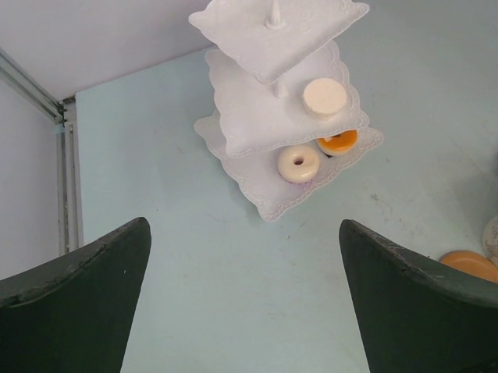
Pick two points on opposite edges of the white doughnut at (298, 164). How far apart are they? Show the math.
Real size ≈ 6.6 cm
Edges: (278, 164), (319, 164)
Size in pixels = 319 - 278 = 41 px
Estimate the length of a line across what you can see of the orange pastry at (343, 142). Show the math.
Real size ≈ 6.0 cm
Edges: (321, 149), (357, 139)
Size in pixels = √((357 - 321)² + (149 - 139)²) = 37 px
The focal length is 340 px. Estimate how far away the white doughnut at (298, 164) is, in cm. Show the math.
Depth = focal length · real size / size in pixels = 340 · 6.6 / 41 = 54.7 cm
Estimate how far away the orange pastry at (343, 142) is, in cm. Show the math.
Depth = focal length · real size / size in pixels = 340 · 6.0 / 37 = 55.1 cm
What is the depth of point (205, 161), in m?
0.61
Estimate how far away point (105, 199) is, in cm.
61.9
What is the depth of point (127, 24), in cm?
63.4
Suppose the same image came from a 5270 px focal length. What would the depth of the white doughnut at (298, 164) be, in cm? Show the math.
Depth = focal length · real size / size in pixels = 5270 · 6.6 / 41 = 848.3 cm
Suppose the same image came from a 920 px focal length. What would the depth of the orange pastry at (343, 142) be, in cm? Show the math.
Depth = focal length · real size / size in pixels = 920 · 6.0 / 37 = 149.2 cm
